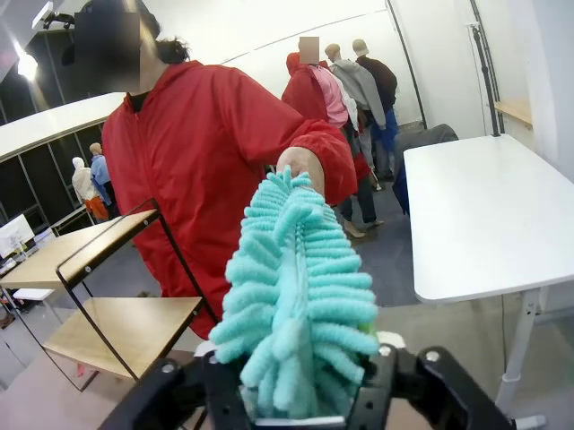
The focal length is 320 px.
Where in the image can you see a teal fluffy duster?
[300,305]

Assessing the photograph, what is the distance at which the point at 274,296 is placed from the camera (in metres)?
0.11

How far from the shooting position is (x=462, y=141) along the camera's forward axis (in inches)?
55.16

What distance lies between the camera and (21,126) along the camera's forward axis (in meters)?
4.70

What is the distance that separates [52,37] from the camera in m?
4.80

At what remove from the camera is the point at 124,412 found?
8.0 cm

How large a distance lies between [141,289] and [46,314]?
199.6cm

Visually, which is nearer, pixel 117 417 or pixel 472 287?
pixel 117 417

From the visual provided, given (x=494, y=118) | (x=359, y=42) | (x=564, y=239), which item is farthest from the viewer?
(x=359, y=42)

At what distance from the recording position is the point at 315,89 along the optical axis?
2.18 meters

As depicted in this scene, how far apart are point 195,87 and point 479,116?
11.494 ft

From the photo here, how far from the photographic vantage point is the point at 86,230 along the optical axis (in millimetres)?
553

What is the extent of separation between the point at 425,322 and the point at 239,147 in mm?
1385

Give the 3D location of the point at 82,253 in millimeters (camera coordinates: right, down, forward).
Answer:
(-286, 42, 389)

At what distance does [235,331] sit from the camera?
0.331 ft

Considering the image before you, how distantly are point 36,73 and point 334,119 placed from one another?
6532 mm

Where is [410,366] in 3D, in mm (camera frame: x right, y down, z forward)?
(42, 49, 97)

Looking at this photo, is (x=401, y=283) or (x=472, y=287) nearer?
(x=472, y=287)
